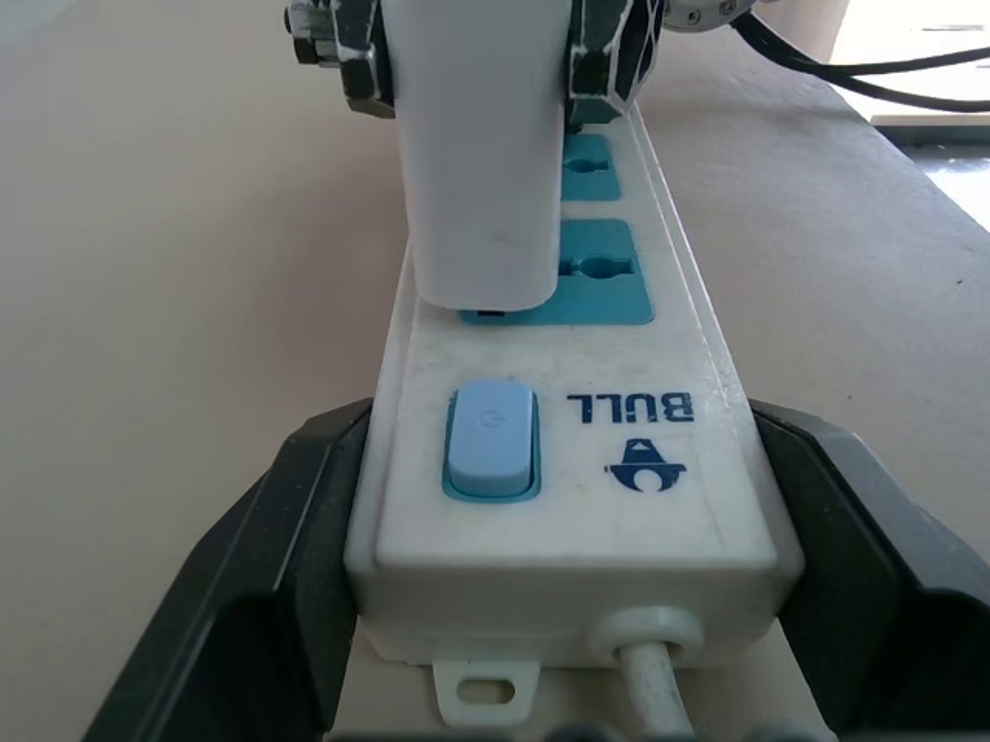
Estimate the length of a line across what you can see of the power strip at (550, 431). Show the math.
True size ≈ 6.1 cm
Endpoints: (355, 502), (732, 366)
Apparent size = √((732 - 355)² + (502 - 366)²) = 401 px
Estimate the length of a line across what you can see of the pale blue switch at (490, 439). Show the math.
True size ≈ 1.1 cm
Endpoints: (449, 439), (532, 439)
Apparent size = 532 - 449 = 83 px
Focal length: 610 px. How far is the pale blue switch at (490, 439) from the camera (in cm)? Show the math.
Depth = focal length × true size / apparent size = 610 × 1.1 / 83 = 8.1 cm
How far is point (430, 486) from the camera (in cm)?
8.1
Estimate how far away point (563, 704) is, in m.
0.093
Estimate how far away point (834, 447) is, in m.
0.077
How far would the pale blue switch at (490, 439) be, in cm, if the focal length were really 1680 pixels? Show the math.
Depth = focal length × true size / apparent size = 1680 × 1.1 / 83 = 22.3 cm
